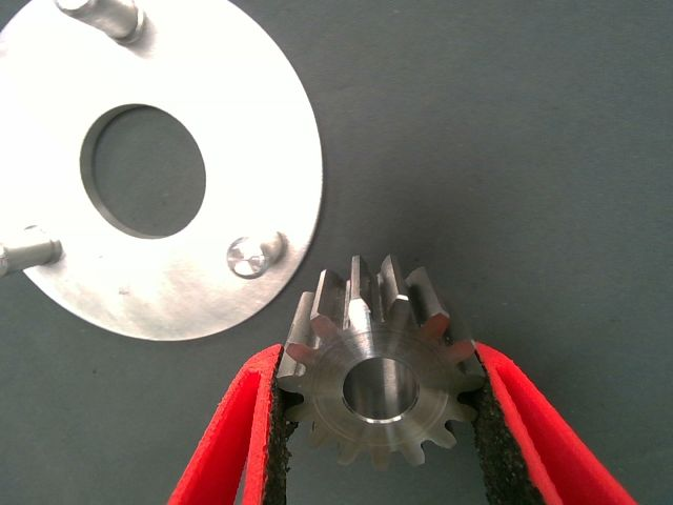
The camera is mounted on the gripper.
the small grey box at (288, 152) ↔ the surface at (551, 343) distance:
small grey box not visible
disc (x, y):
(210, 263)
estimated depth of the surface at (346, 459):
87 millimetres
